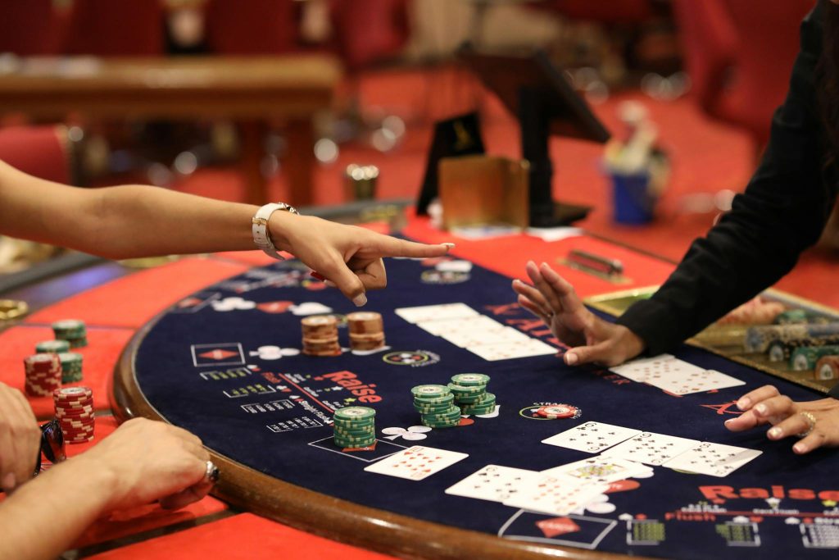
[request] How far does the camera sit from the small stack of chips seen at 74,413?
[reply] Approximately 1.69 m.
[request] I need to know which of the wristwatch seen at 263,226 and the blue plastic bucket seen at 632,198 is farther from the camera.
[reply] The blue plastic bucket.
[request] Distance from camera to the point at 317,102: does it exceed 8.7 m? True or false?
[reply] False.
